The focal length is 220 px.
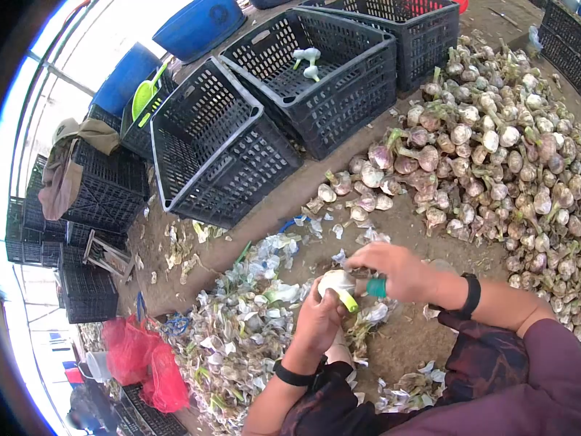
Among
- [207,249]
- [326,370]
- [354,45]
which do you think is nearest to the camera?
[326,370]

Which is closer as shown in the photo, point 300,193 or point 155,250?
point 300,193

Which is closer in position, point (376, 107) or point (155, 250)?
point (376, 107)

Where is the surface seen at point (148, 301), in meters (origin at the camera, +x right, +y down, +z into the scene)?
(-0.596, 0.325, 0.733)

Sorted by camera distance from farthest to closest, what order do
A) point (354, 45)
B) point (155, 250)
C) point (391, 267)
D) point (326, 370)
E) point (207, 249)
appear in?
point (155, 250) > point (207, 249) > point (354, 45) > point (326, 370) > point (391, 267)

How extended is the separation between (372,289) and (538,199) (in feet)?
1.608

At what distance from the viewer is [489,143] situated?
33.6 cm

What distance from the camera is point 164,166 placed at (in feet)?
1.658

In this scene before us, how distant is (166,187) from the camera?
0.460m

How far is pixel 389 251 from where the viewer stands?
0.266m

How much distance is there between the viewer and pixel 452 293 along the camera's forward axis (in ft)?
0.742

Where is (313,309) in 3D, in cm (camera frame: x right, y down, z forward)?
(3.0, 13.2, 30.4)

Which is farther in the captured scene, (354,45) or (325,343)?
(354,45)

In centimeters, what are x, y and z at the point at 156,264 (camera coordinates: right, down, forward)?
(-53.1, 17.4, 74.5)

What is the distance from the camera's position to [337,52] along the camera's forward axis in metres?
0.527

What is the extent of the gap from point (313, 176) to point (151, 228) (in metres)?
0.700

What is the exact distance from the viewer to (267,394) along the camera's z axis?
10.41 inches

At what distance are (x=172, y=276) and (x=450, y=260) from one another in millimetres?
895

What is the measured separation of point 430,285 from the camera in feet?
0.793

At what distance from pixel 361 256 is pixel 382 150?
34.6cm

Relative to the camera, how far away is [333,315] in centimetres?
30.9

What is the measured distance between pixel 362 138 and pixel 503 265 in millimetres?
577

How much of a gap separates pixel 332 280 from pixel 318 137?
0.321 meters
